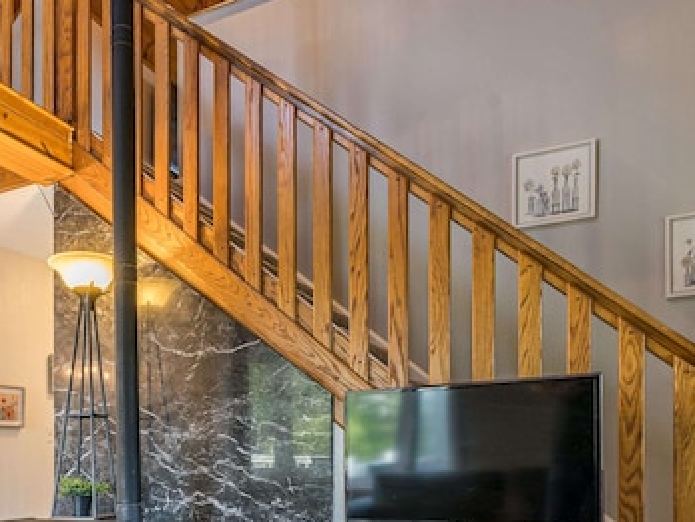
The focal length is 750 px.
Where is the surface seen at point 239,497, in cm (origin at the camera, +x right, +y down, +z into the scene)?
(-46, 102, 314)

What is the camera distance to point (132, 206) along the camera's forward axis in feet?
10.2

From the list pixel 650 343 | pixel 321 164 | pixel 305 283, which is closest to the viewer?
pixel 650 343

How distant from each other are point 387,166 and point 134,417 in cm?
145

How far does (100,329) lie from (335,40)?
2329mm

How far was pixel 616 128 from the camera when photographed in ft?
13.4

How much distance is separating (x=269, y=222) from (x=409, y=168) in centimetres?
169

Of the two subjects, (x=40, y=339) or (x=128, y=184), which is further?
(x=40, y=339)

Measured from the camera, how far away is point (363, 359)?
3049mm

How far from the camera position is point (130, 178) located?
3.13m

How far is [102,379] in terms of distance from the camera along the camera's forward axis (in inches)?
136

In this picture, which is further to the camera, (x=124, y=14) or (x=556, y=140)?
(x=556, y=140)

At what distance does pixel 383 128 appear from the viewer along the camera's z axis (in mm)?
4517

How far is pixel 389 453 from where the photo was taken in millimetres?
2587

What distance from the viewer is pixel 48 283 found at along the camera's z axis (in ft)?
17.4

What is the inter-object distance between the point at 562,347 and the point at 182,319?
1958 mm

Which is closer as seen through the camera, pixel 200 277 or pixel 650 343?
pixel 650 343

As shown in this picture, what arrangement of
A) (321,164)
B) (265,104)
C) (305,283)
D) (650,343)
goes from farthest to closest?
(265,104)
(305,283)
(321,164)
(650,343)

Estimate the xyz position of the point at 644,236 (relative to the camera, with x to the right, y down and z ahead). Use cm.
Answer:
(144, -11, 398)

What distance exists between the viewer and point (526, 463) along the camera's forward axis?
2443 millimetres

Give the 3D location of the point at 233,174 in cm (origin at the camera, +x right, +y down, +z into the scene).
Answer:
(-71, -54, 466)

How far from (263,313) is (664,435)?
2.04m

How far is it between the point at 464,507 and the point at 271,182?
8.57 feet
